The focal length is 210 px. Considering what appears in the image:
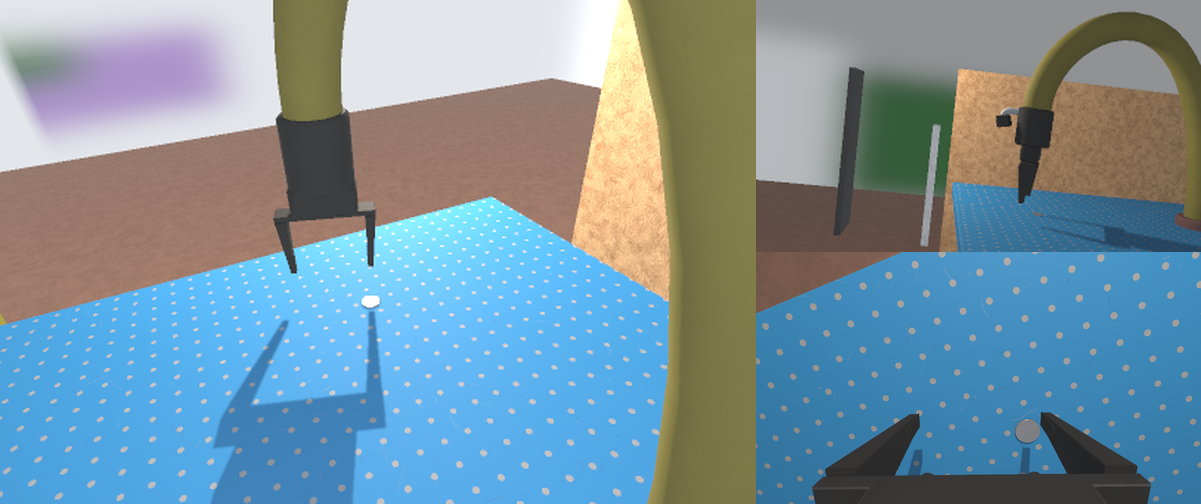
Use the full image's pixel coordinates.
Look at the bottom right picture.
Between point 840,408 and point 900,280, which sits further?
point 840,408

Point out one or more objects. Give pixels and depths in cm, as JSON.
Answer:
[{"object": "coin", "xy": [1027, 430], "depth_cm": 18.1}]

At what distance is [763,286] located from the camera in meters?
1.042

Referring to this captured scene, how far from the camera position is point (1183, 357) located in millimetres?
169

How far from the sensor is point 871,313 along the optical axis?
0.165 meters

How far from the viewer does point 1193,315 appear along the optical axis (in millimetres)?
162

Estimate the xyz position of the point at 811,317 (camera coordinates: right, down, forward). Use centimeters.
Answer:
(-13.3, -4.8, 16.6)

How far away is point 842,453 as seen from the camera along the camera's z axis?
190mm

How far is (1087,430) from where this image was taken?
0.183 metres

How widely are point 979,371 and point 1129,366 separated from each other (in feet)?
0.404

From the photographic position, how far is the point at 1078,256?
15.5 cm

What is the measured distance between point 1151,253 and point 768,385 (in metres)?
0.323

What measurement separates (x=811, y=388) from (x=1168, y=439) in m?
0.313

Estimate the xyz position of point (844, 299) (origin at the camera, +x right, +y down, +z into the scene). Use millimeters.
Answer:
(-105, -61, 163)

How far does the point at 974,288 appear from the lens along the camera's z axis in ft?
0.526

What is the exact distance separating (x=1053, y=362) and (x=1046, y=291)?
56mm

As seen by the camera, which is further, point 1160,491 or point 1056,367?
point 1160,491
